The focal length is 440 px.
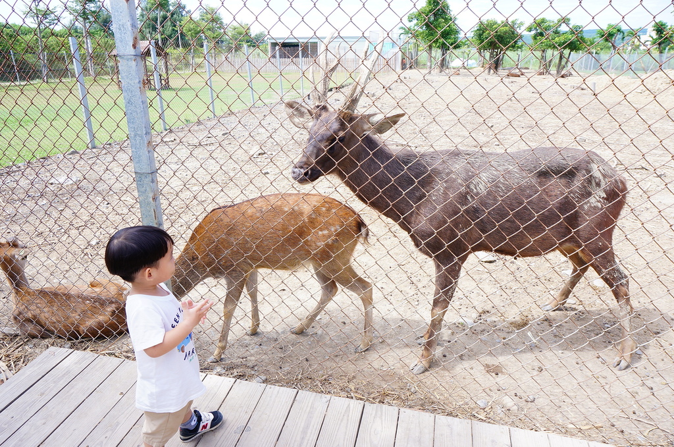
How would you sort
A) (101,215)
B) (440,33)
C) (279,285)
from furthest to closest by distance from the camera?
1. (101,215)
2. (279,285)
3. (440,33)

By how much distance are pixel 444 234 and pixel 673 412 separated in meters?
2.10

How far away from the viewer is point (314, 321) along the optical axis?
4.63m

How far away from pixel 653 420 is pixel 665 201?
5294 millimetres

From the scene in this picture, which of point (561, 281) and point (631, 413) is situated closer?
point (631, 413)

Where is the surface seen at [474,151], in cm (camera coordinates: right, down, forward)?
(128, -67, 408)

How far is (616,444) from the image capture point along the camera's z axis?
293cm

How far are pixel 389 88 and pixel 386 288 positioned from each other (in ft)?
10.1

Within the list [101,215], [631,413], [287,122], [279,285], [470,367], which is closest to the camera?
[631,413]

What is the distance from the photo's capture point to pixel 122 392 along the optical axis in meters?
2.93

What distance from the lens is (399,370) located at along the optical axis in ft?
12.6

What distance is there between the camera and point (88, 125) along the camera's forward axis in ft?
32.6

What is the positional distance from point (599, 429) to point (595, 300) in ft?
6.72

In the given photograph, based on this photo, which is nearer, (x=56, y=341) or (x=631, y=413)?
(x=631, y=413)

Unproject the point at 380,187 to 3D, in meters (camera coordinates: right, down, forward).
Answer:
(0.38, -0.31, 3.86)

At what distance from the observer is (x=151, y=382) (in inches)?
83.8

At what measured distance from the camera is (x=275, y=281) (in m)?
5.34

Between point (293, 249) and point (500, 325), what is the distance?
2.13 m

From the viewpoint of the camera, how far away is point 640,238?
5926 millimetres

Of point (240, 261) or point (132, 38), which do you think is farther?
point (240, 261)

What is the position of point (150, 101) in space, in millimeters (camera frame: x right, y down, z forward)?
(-1160, -757, 2736)

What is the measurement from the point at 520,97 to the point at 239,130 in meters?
15.5

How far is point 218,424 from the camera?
8.70 feet
